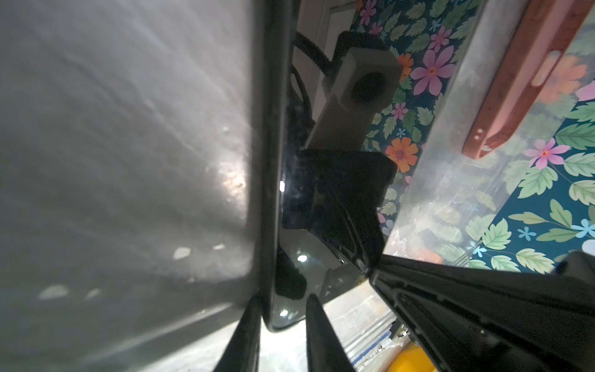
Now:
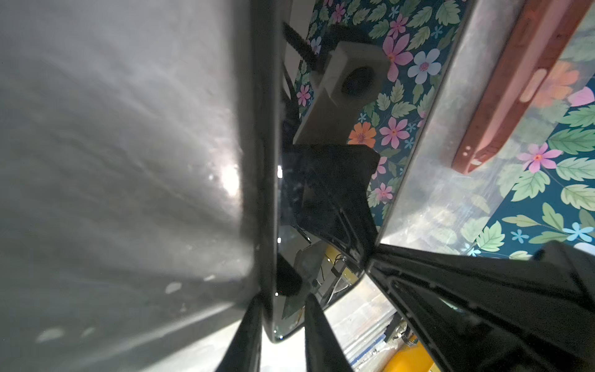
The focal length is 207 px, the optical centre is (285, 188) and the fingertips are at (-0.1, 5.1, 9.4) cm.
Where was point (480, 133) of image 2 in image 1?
[493, 115]
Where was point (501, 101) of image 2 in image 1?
[515, 81]
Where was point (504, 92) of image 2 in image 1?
[518, 71]
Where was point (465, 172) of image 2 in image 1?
[476, 157]
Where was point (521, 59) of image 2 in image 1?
[537, 35]
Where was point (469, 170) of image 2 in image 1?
[480, 155]
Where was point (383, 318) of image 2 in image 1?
[388, 313]
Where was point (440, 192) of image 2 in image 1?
[444, 186]
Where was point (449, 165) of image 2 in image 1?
[460, 149]
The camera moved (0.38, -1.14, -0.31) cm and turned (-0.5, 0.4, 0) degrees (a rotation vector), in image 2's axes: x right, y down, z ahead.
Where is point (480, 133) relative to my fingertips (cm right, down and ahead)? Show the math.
Same point in image 1: (493, 115)
Lens distortion: small, but non-square pixels can throw off triangulation
Depth by eye ~ 14.1 cm
Right of the camera ~ 13.4 cm
Down from the camera ~ -3.5 cm
Offset = (right, down, depth) - fingertips = (13.4, -3.5, 14.1) - (-0.1, 5.1, 9.4) = (13.5, -8.6, 4.7) cm
Would closing now pinch that exact spot? no
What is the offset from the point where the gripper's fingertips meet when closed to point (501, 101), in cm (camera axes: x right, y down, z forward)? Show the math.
Same point in image 1: (515, 81)
Lens distortion: small
Without the rotation = (515, 81) rotated by (0.5, -0.4, 0) degrees = (513, 80)
Parallax in y = 80 - 101 = -21 px
Pixels from centre = 80 - 188 = -108 px
Depth = (focal length * move down - pixels from centre * move ahead) / parallax = (207 * (-1.14) - (-108) * (-0.31)) / (-21) = (-235.98 - 33.48) / (-21) = -269.46 / (-21) = 12.8 cm
Right of the camera ~ 13.4 cm
Down from the camera ~ -5.1 cm
Offset = (right, down, depth) - fingertips = (13.4, -5.1, 12.8) - (-0.1, 5.1, 9.4) = (13.5, -10.2, 3.4) cm
Would closing now pinch that exact spot? no
